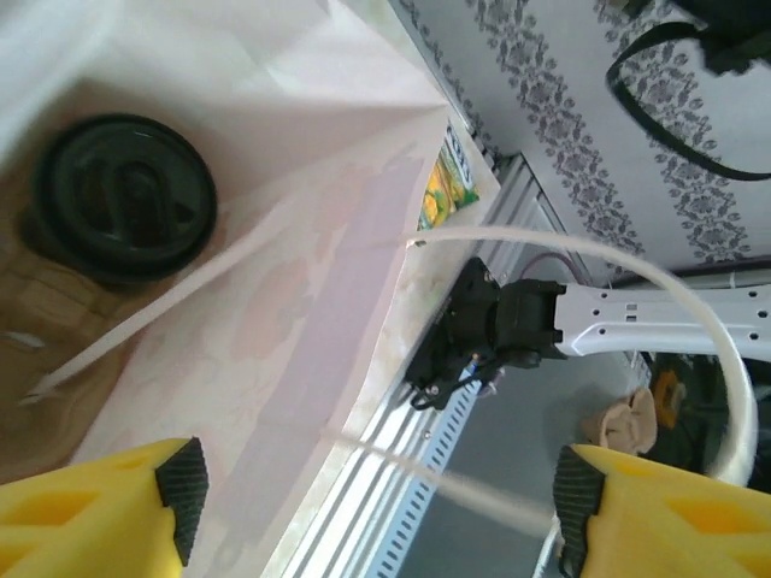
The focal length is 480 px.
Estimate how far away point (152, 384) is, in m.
0.266
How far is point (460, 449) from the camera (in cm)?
57.7
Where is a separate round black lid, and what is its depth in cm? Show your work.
Pixel: (124, 201)
Opposite edges: (67, 256), (184, 140)
Size in the image = √((184 − 67)² + (256 − 140)²) = 165 px
Real size ≈ 8.6 cm
Distance = focal length × real size ÷ size in the image = 480 × 8.6 ÷ 165 = 25.0 cm
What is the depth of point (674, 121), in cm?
58.2
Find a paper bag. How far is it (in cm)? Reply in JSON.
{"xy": [317, 129], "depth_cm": 23.0}
